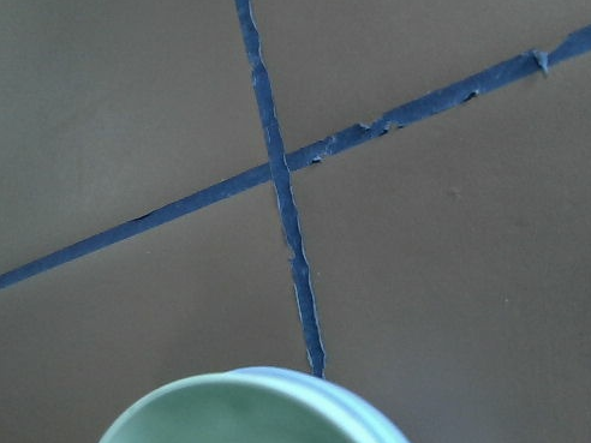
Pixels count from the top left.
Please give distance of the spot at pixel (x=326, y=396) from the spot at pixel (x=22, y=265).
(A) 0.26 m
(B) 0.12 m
(A)

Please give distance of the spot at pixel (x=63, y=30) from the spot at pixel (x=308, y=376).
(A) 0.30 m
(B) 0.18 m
(A)

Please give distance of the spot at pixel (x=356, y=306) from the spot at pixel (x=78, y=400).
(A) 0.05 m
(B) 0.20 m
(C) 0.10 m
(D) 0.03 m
(B)

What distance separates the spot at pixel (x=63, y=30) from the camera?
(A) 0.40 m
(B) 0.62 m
(A)

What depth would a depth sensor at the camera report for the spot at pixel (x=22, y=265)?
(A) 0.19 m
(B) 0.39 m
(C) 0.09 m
(B)

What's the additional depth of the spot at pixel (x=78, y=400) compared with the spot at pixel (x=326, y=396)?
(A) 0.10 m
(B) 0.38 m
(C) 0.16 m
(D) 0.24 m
(A)

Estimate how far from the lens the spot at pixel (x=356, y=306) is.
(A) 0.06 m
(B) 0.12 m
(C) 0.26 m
(C)

